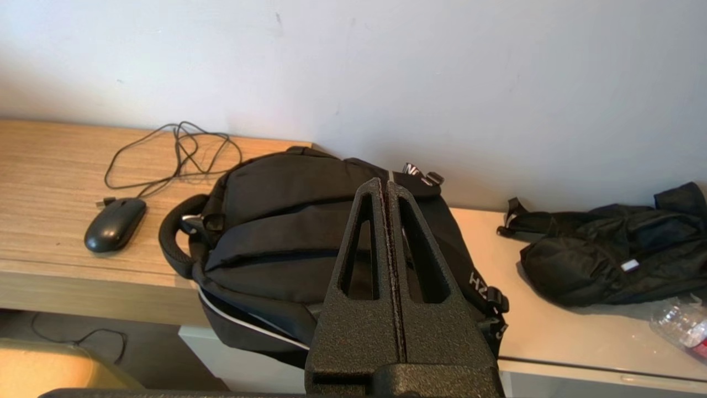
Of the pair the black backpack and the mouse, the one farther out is the mouse.
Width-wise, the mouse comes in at 7 cm.
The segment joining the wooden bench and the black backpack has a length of 65 cm.
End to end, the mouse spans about 11 cm.
